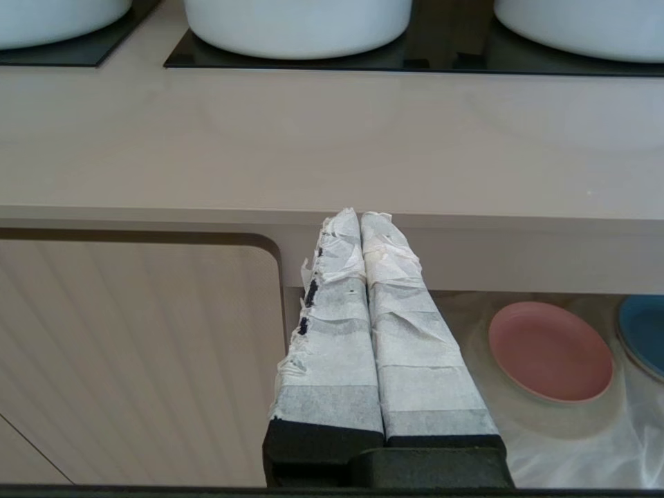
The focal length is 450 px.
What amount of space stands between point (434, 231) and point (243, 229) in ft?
0.528

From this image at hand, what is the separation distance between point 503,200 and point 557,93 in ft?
0.764

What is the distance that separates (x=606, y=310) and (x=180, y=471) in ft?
2.564

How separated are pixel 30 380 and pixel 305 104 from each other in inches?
18.38

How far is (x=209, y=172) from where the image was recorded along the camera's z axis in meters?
0.396

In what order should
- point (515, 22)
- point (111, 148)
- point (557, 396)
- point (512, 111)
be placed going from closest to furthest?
point (111, 148), point (512, 111), point (515, 22), point (557, 396)

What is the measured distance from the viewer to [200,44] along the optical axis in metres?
0.600

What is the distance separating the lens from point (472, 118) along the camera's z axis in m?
0.477

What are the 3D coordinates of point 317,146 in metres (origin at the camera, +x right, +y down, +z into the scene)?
(-0.014, -0.098, 0.432)

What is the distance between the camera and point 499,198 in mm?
380

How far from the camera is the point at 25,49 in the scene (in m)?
0.580

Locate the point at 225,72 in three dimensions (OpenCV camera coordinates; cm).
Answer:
(-13.1, -21.6, 54.7)

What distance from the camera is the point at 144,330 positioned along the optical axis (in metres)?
0.460

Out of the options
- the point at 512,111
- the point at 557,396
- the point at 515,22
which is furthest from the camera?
the point at 557,396

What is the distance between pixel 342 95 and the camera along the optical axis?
509 mm

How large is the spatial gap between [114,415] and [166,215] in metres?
0.371

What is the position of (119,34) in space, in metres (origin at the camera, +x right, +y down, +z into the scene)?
(-0.296, -0.299, 0.618)

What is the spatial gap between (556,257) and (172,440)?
1.843ft

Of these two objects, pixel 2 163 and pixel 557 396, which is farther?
pixel 557 396

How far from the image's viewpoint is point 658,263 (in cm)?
40.6

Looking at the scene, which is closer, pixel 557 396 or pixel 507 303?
pixel 557 396

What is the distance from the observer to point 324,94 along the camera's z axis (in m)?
0.511

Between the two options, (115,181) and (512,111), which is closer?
(115,181)
